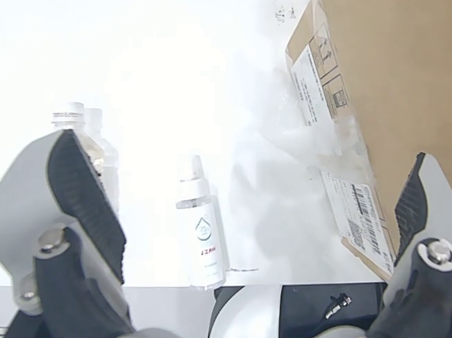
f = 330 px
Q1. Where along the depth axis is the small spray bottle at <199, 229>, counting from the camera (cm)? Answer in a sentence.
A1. The small spray bottle at <199, 229> appears at a camera distance of 34.5 cm.

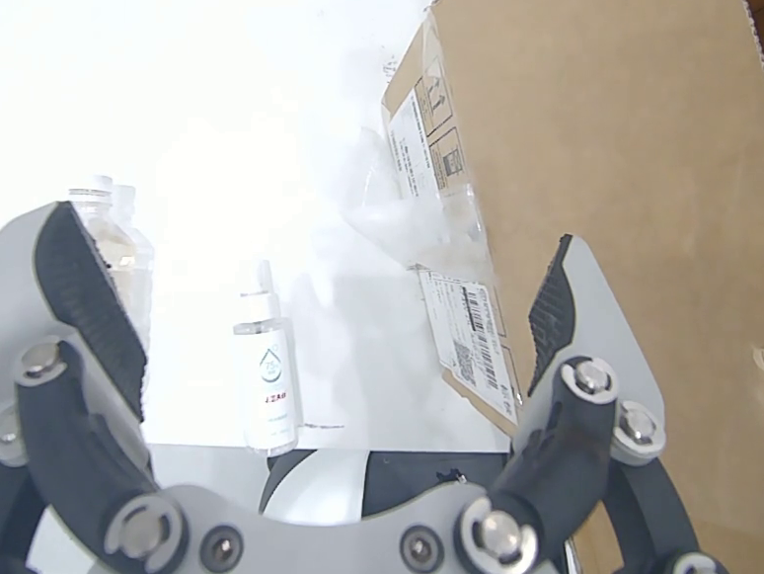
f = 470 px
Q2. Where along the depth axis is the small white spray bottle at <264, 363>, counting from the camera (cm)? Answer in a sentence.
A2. The small white spray bottle at <264, 363> appears at a camera distance of 33.6 cm.

